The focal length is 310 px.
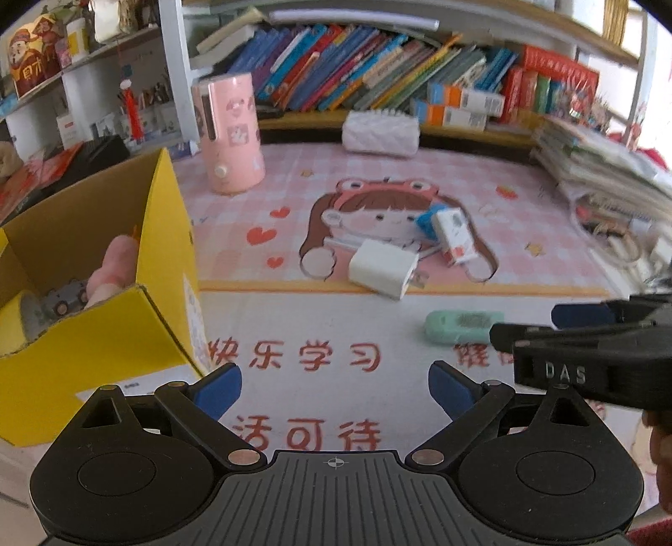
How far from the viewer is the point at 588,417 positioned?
6.2 centimetres

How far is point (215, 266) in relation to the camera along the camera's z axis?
303 millimetres

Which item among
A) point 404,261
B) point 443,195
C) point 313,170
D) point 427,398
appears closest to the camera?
point 427,398

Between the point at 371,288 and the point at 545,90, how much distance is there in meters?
0.67

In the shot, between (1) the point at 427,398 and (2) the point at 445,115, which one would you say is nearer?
(1) the point at 427,398

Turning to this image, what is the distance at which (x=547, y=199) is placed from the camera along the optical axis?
40.5 centimetres

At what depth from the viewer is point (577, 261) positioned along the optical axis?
30.4 centimetres

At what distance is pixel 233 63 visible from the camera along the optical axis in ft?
1.62

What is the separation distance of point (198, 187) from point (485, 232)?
40.6 cm

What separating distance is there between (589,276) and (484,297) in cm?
16.7

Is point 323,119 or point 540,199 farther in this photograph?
point 323,119

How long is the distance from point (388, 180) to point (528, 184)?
0.26 meters

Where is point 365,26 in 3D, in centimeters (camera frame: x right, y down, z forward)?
(5.1, -49.0, 42.7)

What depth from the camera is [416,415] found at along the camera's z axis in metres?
0.20

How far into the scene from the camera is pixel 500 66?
44.3cm

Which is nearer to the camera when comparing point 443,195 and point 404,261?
point 404,261

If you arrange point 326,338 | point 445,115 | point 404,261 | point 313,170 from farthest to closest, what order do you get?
point 445,115
point 313,170
point 404,261
point 326,338

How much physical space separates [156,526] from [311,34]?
663 millimetres

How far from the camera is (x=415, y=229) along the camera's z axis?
0.34 m

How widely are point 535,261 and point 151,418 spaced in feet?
1.20

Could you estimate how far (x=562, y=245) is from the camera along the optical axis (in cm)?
32.5

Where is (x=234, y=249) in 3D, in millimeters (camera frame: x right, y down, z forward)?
(-109, -43, 319)

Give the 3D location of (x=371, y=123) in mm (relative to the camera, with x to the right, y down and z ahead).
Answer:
(54, -266, 449)
